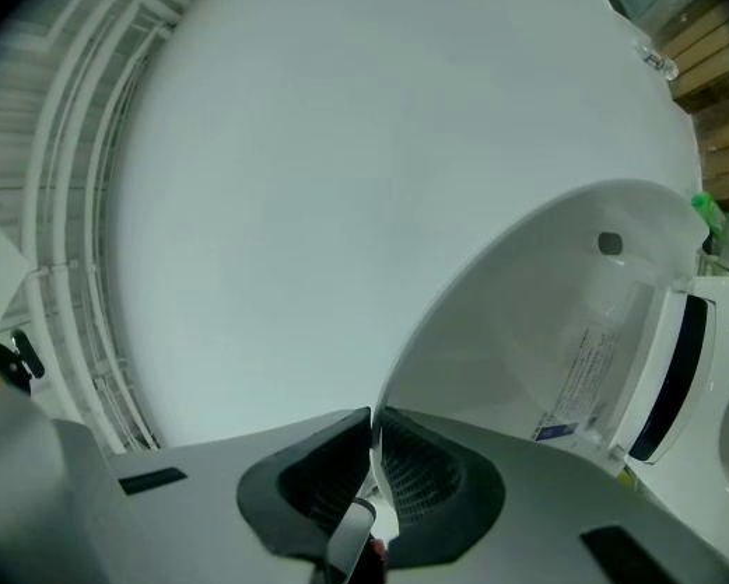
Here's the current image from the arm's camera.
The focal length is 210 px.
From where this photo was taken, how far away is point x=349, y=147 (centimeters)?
It's 40.4 centimeters away.

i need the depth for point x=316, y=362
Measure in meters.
0.502 meters, roughly.

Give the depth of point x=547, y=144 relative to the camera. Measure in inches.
Somewhere near 11.5 inches.

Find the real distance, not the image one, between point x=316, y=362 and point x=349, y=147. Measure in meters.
Looks like 0.494 meters.

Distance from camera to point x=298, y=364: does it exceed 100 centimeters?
no

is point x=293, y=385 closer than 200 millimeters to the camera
no

